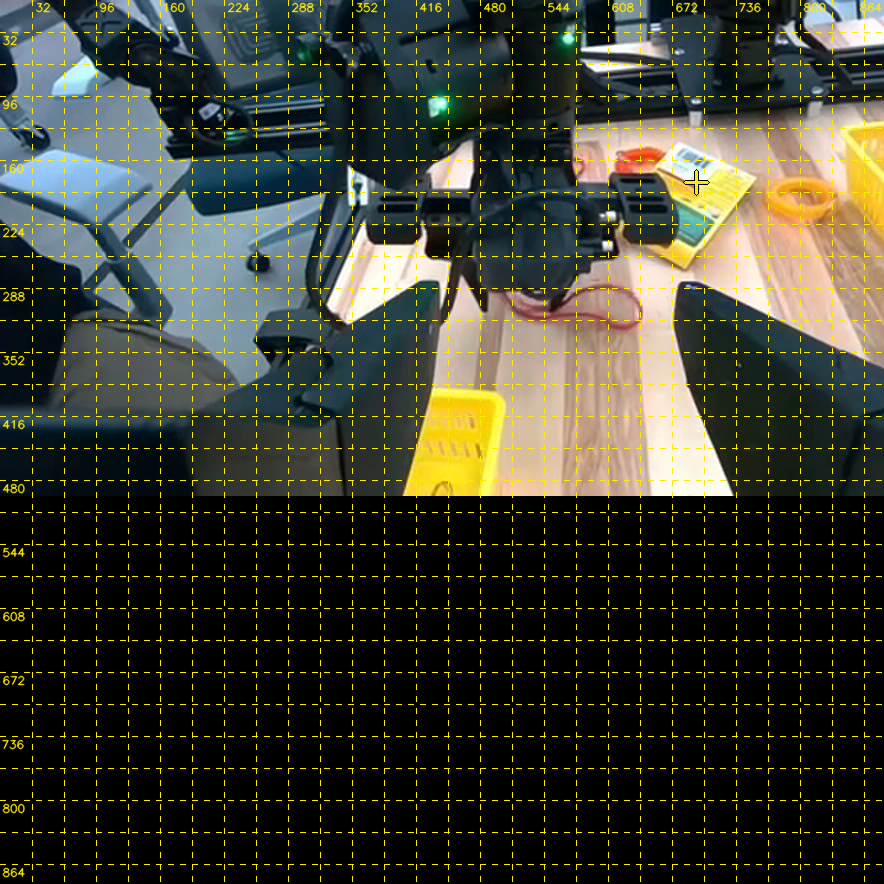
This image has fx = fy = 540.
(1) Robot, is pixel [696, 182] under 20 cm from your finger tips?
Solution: No
